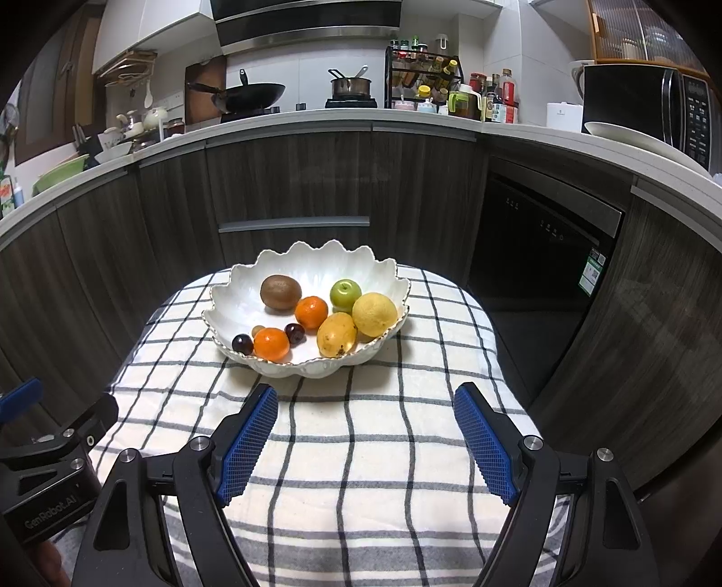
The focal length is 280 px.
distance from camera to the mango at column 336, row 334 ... 0.332 metres
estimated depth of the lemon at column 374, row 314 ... 0.328 metres
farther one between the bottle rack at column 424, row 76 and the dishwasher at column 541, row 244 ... The bottle rack
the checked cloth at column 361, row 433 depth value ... 0.271 metres
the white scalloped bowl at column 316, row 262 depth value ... 0.478 metres
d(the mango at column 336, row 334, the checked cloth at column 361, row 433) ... 0.121 metres
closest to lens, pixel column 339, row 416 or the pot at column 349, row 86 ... Pixel column 339, row 416
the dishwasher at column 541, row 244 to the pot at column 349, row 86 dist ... 0.912 metres
